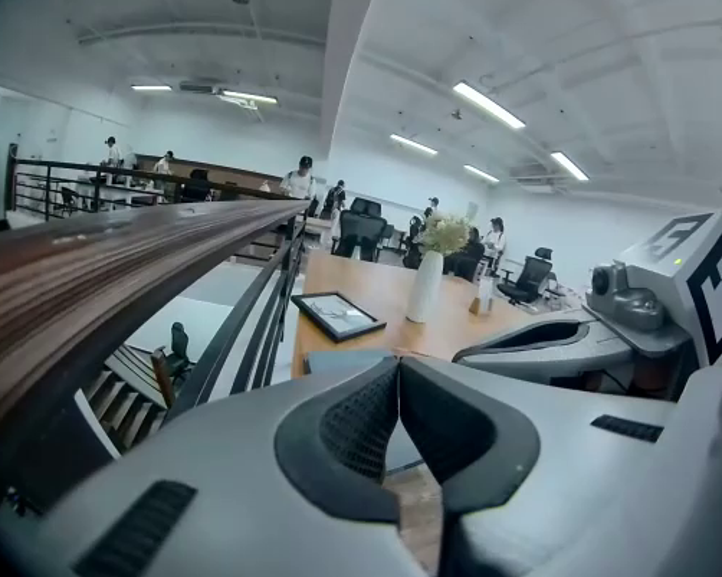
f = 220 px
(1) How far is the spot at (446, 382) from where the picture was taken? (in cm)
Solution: ~8.0 centimetres
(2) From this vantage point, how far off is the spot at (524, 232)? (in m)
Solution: ~4.648 metres
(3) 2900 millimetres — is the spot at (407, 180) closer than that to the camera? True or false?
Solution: False
